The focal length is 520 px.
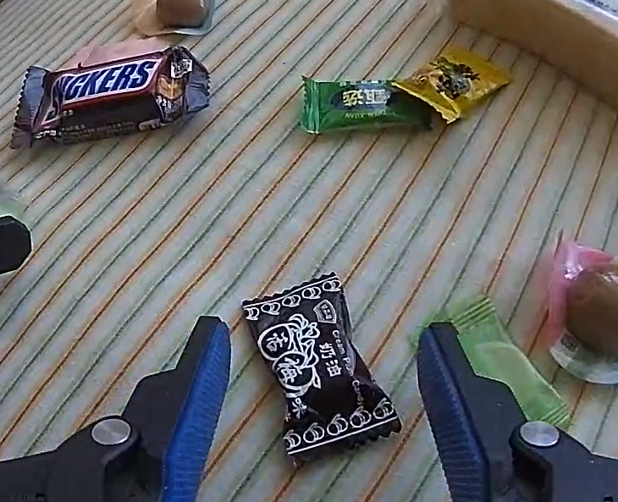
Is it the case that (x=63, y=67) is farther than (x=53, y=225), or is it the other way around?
(x=63, y=67)

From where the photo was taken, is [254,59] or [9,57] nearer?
[254,59]

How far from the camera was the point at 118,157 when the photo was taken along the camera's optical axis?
184 millimetres

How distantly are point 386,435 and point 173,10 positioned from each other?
0.632ft

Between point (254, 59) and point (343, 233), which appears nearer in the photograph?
point (343, 233)

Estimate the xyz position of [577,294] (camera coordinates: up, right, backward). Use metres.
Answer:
(-0.013, 0.072, -0.128)

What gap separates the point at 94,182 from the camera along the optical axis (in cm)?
17.9

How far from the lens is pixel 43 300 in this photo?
0.510ft

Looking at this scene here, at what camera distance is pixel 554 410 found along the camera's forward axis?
0.393 ft

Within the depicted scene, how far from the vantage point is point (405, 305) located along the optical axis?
145 millimetres

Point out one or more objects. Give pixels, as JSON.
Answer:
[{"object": "clear cup", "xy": [608, 323]}]

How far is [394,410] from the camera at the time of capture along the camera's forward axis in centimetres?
13.0

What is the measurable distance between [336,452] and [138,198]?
0.351ft

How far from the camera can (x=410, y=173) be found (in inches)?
6.58

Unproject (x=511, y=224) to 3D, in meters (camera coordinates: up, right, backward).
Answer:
(0.007, 0.063, -0.153)

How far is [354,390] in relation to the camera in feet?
0.417

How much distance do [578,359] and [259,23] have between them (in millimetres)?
183

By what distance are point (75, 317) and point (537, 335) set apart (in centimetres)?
13.7
